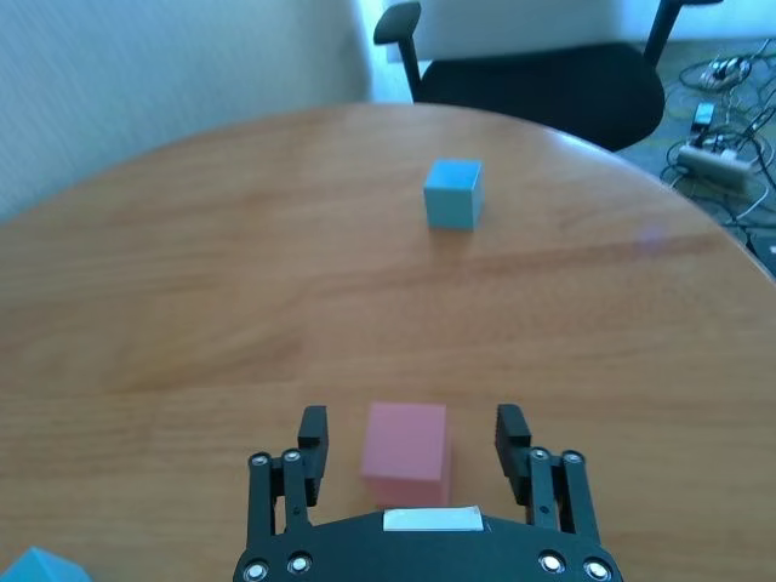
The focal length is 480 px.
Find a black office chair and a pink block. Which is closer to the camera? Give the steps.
Black office chair: at (534, 72), depth ≈ 114.3 cm
Pink block: at (406, 450), depth ≈ 17.5 cm
Depths: 17.5 < 114.3
Closer to the camera: pink block
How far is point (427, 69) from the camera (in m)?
1.260
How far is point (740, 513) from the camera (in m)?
0.169
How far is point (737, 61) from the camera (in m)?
1.764
